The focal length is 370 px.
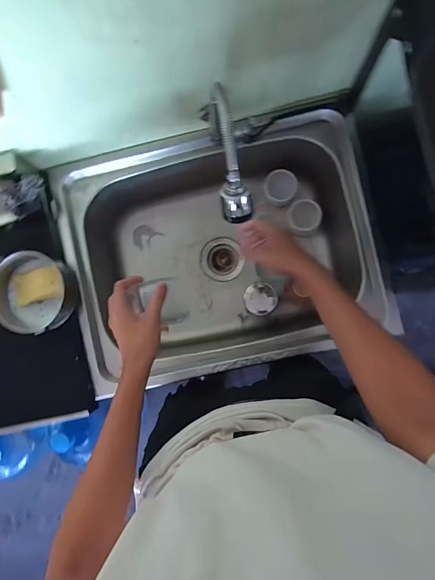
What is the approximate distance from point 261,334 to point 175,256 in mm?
288

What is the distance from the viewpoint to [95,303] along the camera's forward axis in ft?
2.56

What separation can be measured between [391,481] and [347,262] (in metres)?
0.58

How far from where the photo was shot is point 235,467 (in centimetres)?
36.5

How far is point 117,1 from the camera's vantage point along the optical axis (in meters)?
0.44

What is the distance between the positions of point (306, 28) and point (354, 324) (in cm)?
43.4

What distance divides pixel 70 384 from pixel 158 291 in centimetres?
33.2

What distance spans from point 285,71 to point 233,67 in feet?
0.32

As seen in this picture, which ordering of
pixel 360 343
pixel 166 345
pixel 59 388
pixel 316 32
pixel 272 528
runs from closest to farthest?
pixel 272 528, pixel 360 343, pixel 316 32, pixel 59 388, pixel 166 345

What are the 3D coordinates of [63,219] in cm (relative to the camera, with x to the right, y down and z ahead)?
(-32.3, -14.7, 78.0)

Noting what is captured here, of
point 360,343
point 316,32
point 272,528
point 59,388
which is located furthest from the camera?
point 59,388

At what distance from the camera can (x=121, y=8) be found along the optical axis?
45.1cm

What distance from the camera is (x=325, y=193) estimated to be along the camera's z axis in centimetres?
86.8

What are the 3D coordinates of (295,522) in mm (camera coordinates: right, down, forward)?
(56, 167, 265)

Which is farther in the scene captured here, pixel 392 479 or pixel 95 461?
pixel 95 461

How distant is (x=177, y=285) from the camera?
926 mm

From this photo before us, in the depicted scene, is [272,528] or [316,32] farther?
[316,32]

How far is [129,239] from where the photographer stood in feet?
3.09

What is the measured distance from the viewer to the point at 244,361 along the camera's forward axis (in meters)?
0.73

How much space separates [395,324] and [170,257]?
0.55 meters

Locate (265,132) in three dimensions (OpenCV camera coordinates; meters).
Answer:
(0.097, -0.320, 0.766)

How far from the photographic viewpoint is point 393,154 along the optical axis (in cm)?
76.3

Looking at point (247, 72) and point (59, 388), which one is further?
point (59, 388)
